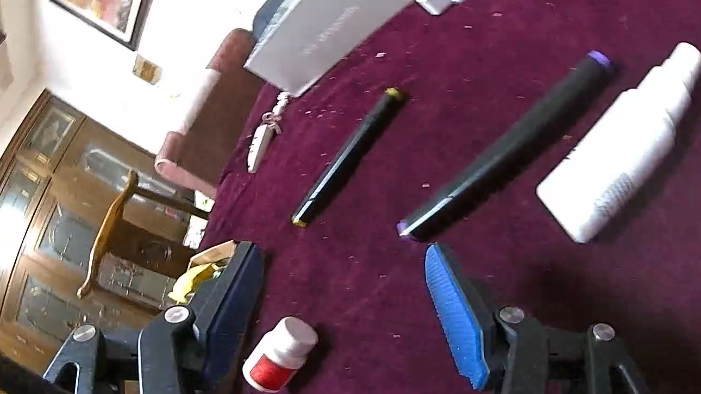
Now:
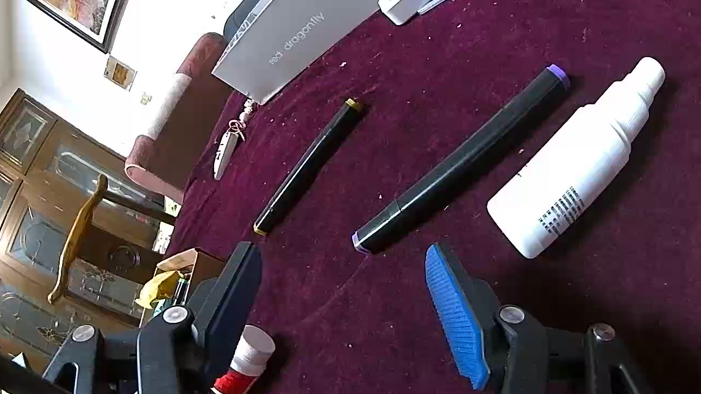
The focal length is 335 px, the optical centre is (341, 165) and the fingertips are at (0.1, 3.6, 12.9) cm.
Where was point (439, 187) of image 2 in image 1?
[487, 174]
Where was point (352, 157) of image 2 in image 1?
[393, 146]
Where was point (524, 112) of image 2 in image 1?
[567, 98]
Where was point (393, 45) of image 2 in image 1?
[431, 35]
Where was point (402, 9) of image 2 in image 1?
out of view
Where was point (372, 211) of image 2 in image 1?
[418, 199]
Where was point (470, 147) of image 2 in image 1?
[517, 134]
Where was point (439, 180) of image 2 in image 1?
[487, 167]
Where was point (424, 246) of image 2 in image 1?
[471, 234]
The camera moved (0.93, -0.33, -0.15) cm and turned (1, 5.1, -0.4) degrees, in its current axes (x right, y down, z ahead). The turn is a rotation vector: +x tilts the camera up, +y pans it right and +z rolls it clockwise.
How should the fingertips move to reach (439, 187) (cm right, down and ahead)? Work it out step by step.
Match in image 1: (487, 174)
Lens distortion: too large to triangulate
Depth by eye: about 16.1 cm
Right of the camera: about 4.9 cm
Down from the camera: about 1.1 cm
From the fingertips = (right, down, depth) - fingertips = (4.9, 1.1, 16.1) - (0.1, 3.6, 12.9) = (4.8, -2.5, 3.2) cm
Between the fingers? no
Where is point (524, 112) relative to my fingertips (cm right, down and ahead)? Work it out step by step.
Match in image 1: (567, 98)
Lens distortion: too large to triangulate
Depth by eye: about 13.9 cm
Right of the camera: about 8.5 cm
Down from the camera: about -2.5 cm
From the fingertips = (right, down, depth) - fingertips = (8.5, -2.5, 13.9) - (0.1, 3.6, 12.9) = (8.4, -6.1, 1.0) cm
Between the fingers? no
